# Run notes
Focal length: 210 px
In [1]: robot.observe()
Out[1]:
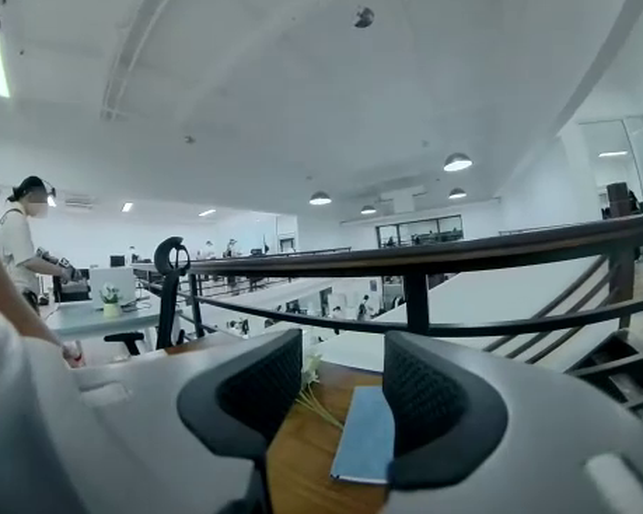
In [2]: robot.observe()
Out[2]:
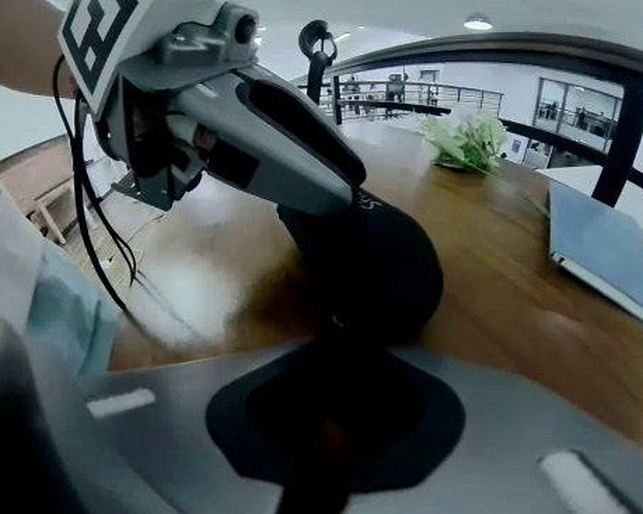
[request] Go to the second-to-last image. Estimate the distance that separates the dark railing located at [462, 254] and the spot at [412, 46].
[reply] In the real scene, the dark railing located at [462, 254] and the spot at [412, 46] are separated by 3.00 m, point to point.
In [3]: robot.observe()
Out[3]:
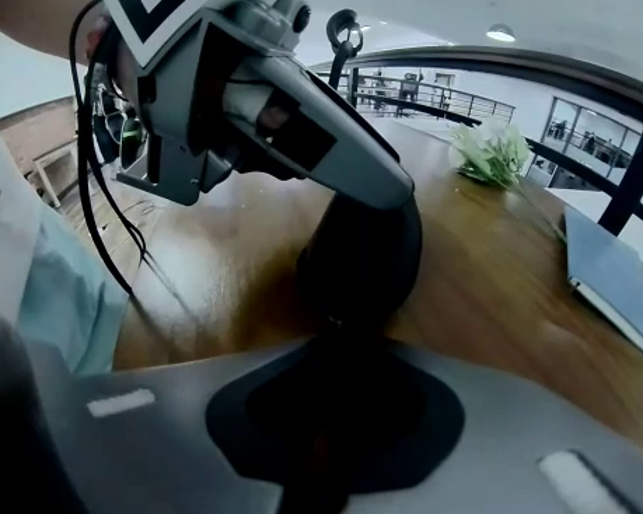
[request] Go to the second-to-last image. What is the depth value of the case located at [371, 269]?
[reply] The distance between the lens and the case located at [371, 269] is 0.10 m.
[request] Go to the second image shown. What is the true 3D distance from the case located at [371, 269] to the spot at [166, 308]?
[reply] The distance separating the case located at [371, 269] and the spot at [166, 308] is roughly 0.16 m.
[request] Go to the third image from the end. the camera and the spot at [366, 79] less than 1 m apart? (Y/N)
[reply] N
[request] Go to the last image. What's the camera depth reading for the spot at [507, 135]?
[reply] From the lens, the spot at [507, 135] is about 0.21 m away.
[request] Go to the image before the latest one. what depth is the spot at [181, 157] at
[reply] The distance between the lens and the spot at [181, 157] is 0.11 m.
